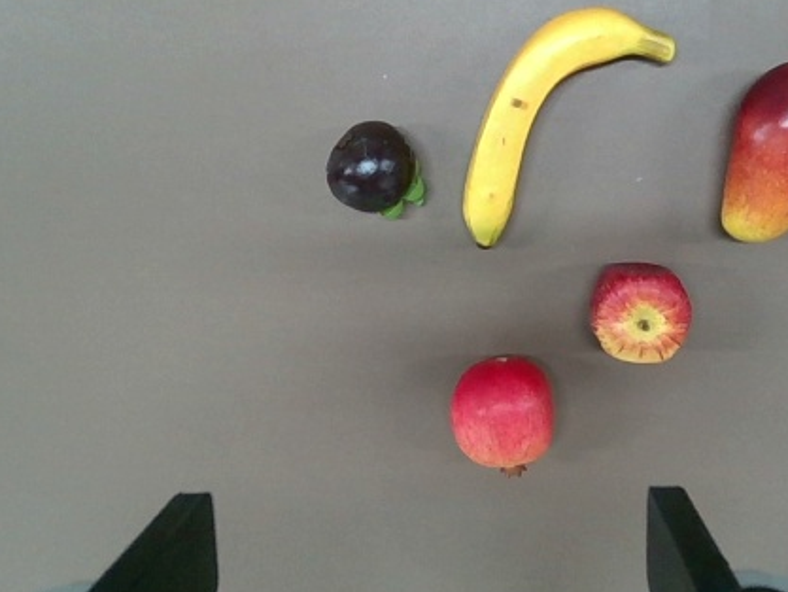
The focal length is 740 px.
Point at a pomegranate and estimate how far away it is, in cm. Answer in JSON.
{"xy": [503, 413], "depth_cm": 49.9}
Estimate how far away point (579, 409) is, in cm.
56.3
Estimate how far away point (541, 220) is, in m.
0.534
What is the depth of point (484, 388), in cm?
50.8
